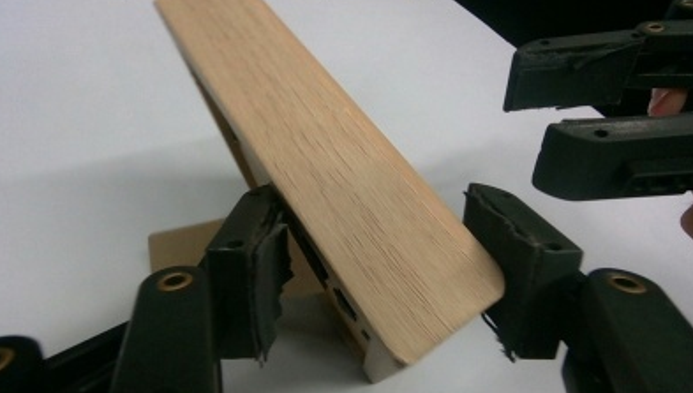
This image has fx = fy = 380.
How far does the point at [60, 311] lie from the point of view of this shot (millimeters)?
Close to 152 mm.

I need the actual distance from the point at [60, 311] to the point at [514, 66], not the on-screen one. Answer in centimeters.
Best guess: 19.8 cm.

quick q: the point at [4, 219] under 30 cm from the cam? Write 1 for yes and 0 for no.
1

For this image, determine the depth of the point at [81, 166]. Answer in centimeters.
The depth is 19.6 cm.

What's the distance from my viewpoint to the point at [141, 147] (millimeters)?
Close to 216 mm.

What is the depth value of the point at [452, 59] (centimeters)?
Close to 41.4 cm.

